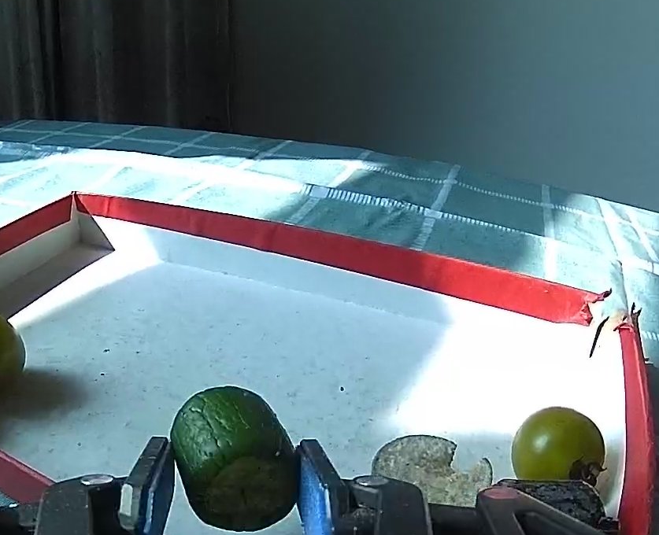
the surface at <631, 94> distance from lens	89.5 cm
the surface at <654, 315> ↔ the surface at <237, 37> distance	118.5 cm
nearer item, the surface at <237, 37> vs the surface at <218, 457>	the surface at <218, 457>
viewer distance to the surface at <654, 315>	33.0 cm
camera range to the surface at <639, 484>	16.5 cm
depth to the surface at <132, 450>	19.9 cm
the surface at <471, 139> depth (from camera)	109.3 cm
